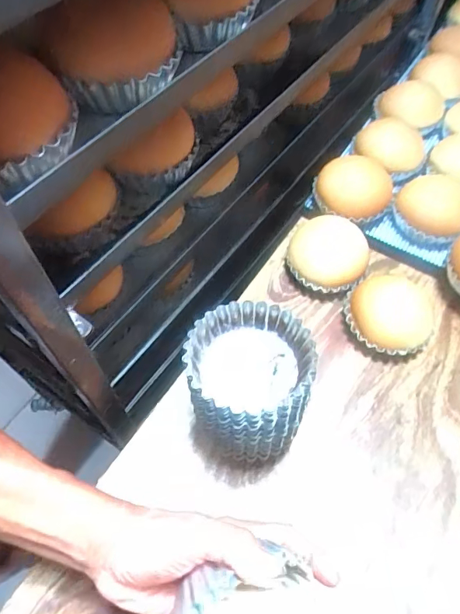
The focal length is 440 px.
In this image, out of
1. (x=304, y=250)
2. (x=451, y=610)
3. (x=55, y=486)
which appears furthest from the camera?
(x=304, y=250)

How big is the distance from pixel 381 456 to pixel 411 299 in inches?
6.82

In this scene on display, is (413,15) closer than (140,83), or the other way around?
(140,83)

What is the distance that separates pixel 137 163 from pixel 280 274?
244 millimetres

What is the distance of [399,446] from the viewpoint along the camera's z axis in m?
0.446

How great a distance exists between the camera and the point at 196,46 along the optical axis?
1.167ft

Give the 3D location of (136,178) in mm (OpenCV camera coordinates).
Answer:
(-84, -115, 392)

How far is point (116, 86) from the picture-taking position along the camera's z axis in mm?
291

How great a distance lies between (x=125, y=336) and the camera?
0.522 metres

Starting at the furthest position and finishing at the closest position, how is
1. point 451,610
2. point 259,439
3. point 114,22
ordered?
point 451,610 > point 259,439 > point 114,22

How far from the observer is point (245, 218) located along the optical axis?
23.35 inches

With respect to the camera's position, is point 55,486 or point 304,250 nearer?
point 55,486

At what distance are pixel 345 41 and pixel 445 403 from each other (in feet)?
1.492

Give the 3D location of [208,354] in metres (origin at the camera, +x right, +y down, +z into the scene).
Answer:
(-0.021, 0.046, 0.428)

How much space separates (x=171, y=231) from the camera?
1.646 feet

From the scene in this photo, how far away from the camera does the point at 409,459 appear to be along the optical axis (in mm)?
439

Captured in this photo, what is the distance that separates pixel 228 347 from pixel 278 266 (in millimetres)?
172

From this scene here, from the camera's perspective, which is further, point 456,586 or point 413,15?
point 413,15

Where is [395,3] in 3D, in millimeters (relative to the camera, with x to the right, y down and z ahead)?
(232, -426, 615)

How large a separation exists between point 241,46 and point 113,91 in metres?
0.122

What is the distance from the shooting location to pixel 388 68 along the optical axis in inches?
31.80

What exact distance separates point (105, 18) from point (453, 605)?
1.699 ft

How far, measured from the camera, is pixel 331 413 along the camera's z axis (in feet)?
1.531
